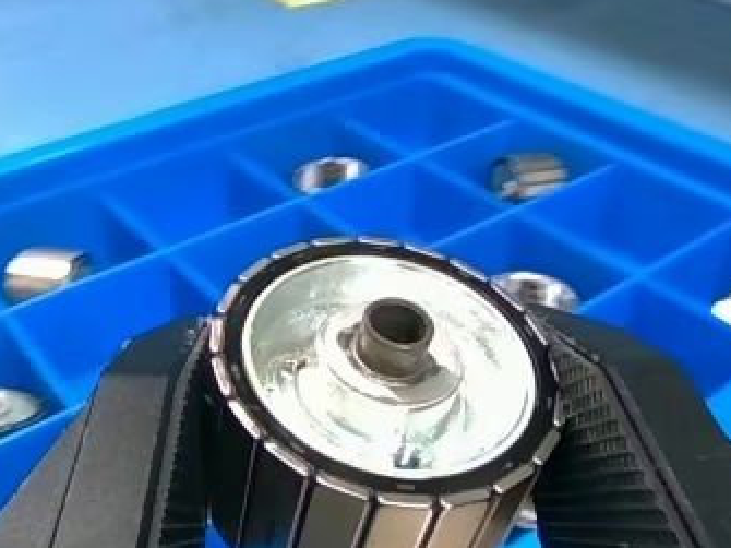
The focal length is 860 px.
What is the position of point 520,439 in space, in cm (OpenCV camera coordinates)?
(1.4, 1.5, 8.4)

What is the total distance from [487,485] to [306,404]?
18 millimetres

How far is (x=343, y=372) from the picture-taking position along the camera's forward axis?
8.6 cm

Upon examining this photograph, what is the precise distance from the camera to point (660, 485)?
72 mm

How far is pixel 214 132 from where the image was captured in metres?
0.314

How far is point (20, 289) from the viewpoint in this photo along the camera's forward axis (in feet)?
0.849

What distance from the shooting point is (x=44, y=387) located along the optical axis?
23.6 cm

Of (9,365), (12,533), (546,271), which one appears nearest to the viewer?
(12,533)

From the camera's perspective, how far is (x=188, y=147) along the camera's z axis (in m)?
0.310

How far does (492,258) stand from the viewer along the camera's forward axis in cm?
28.7

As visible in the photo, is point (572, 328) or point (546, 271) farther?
point (546, 271)

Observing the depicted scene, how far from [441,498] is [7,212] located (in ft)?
0.770

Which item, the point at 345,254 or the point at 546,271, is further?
the point at 546,271

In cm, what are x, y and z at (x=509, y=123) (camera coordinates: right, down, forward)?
(5.4, -5.8, 34.2)

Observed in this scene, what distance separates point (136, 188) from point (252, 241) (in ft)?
0.169

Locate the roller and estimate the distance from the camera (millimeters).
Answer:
[380, 448], 81 millimeters

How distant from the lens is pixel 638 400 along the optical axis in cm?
8.0

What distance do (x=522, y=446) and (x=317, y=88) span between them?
0.890ft
